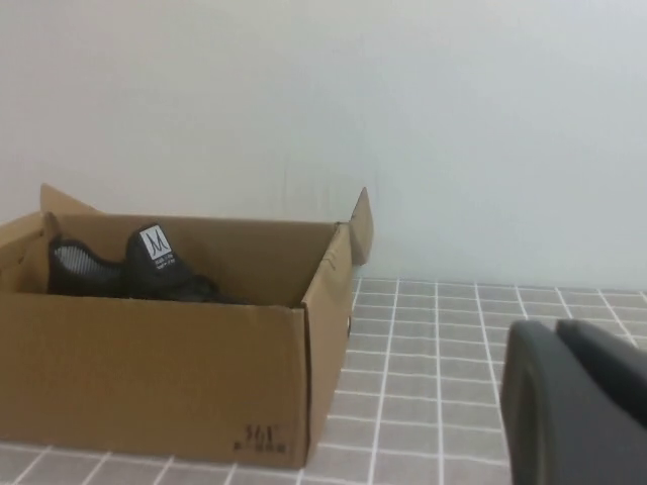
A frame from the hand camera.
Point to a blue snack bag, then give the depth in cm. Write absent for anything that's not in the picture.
absent
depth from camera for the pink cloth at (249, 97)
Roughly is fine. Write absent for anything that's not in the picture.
absent
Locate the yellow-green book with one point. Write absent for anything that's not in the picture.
absent
